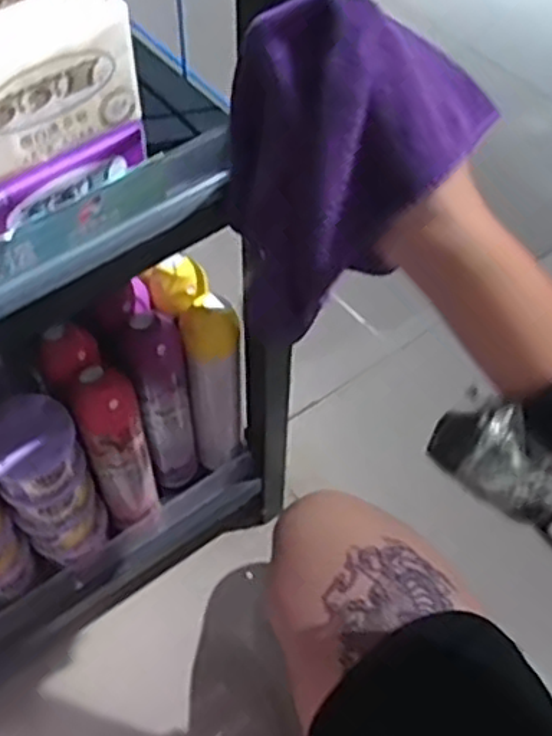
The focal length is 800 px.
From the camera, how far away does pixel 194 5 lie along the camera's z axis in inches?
21.84

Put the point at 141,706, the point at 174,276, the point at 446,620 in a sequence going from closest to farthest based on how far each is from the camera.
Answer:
the point at 446,620 → the point at 174,276 → the point at 141,706

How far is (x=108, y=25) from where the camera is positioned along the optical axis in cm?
38.3

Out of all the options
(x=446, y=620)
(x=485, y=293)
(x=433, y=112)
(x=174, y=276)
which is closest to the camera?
(x=433, y=112)

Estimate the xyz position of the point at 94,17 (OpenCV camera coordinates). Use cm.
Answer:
(-8.7, -16.7, 38.0)

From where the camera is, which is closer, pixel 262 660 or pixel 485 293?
pixel 485 293

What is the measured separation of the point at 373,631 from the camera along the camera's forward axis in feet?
1.975

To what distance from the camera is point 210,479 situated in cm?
83.1

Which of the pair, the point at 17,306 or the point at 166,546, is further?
the point at 166,546

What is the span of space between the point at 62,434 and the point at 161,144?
235 millimetres

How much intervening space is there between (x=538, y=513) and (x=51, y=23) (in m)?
0.337

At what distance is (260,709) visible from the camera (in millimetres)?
820

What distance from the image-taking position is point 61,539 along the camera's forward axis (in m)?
0.717

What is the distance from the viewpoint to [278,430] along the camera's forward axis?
2.620ft

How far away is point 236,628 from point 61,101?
63.7cm

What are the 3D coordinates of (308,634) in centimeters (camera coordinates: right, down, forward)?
(2.5, 21.7, 65.4)

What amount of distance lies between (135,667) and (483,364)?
1.910 ft

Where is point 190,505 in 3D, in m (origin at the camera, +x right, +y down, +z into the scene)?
(-0.090, 0.144, 0.833)

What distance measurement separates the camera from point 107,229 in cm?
46.0

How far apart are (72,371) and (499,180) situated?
1.167 meters

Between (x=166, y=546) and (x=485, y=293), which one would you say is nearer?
(x=485, y=293)

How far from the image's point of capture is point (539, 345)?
388 mm

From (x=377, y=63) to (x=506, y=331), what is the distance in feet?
0.453
